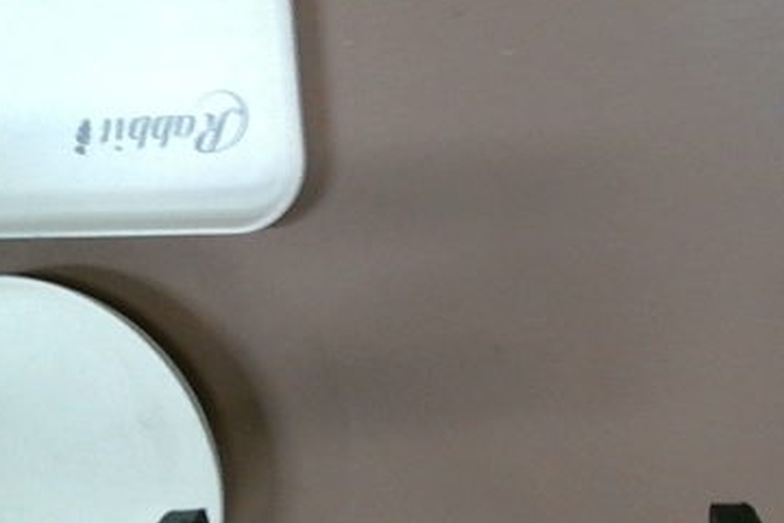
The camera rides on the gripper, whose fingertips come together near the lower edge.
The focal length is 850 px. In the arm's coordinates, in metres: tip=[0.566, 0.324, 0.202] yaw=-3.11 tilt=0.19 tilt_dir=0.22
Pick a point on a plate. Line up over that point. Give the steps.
Plate: pixel (25, 434)
Where the gripper would land: (574, 282)
Gap right in the image ≈ -0.268 m
Gap up in the image ≈ -0.080 m
Image right, in the arm's axes = (cos(yaw), sin(yaw)) = (cos(-3.11), sin(-3.11)) = (-1.000, -0.032)
Image up, in the arm's axes = (-sin(yaw), cos(yaw)) = (0.032, -1.000)
Move = gap right · image right + gap up · image up = -0.268 · (-1.000, -0.032) + (-0.080) · (0.032, -1.000) = (0.265, 0.089) m
Goal = tip + move = (0.566, 0.324) + (0.265, 0.089) = (0.831, 0.413) m
Length of the move = √(0.265² + 0.089²) = 0.280 m
Lined up before the move (within 0.02 m)? 0.280 ≥ 0.02, so no
